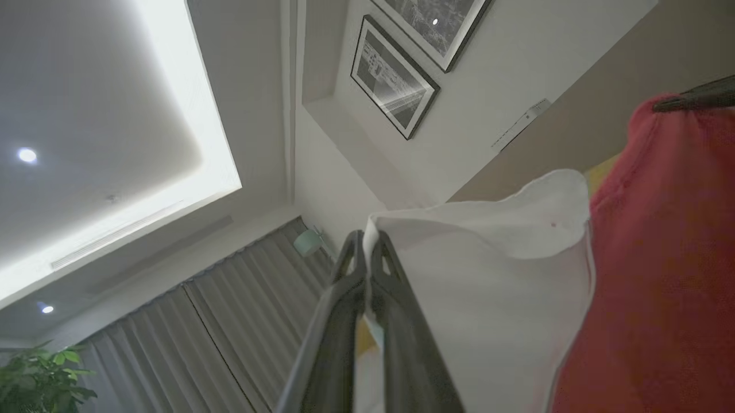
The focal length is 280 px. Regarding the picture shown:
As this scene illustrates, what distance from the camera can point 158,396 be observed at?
2.629 metres

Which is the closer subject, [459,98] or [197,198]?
[459,98]

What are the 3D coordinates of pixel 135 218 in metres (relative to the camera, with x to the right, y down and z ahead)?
(-2.014, -0.002, 2.361)

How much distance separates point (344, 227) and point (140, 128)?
1.671 metres

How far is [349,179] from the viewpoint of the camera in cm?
205.5

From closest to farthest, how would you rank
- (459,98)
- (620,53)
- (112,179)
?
(620,53) → (459,98) → (112,179)

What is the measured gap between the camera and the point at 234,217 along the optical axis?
10.518 ft

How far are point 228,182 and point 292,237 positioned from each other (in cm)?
115.4

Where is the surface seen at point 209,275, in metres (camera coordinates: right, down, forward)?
(-1.828, 0.661, 3.196)

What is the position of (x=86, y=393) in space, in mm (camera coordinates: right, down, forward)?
(-2126, 1329, 1964)

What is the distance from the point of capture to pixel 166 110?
1.801 m

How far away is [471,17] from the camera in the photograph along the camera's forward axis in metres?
1.083

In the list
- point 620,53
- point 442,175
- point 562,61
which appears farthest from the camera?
point 442,175

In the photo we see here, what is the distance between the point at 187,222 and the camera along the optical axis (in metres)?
2.758

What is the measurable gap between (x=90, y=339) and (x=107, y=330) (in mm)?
164

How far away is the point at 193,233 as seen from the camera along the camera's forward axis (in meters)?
2.961

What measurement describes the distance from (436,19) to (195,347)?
11.489 ft

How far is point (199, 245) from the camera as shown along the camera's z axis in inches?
127.53

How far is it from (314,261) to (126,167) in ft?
6.997

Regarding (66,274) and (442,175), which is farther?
(66,274)

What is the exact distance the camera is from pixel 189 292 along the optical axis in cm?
307.1

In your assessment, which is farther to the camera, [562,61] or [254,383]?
[254,383]

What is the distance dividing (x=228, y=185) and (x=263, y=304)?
1407 mm
